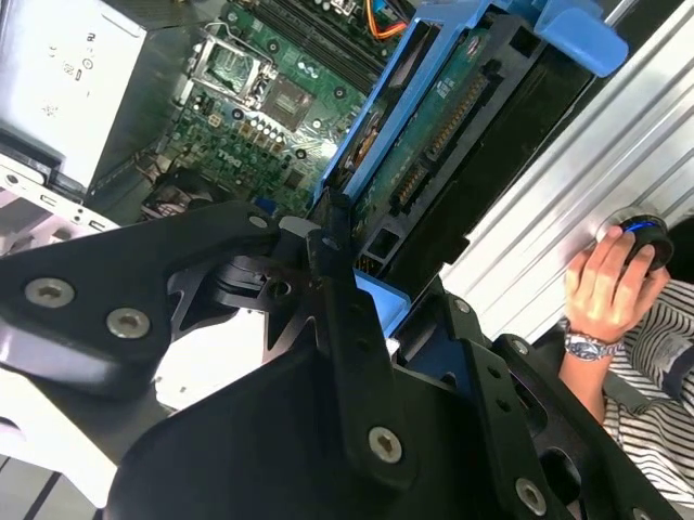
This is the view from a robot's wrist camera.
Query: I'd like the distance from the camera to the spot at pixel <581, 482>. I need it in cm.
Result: 9.2 cm
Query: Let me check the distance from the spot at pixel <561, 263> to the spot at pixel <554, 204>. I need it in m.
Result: 0.087 m
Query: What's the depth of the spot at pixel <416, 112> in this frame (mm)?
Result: 139 mm
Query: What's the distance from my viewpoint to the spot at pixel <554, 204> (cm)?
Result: 49.7 cm
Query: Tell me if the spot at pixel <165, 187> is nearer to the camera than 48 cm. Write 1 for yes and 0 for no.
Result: 1
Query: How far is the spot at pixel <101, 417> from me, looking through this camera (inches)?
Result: 2.5 in
